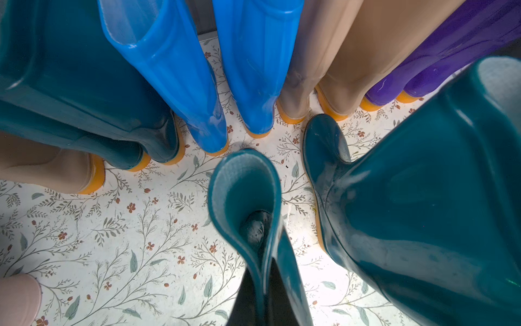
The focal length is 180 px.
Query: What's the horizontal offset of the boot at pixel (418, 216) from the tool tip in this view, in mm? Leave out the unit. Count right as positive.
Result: +113
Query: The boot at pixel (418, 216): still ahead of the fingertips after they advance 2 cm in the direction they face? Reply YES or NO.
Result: YES
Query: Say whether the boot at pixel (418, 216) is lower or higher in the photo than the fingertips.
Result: higher
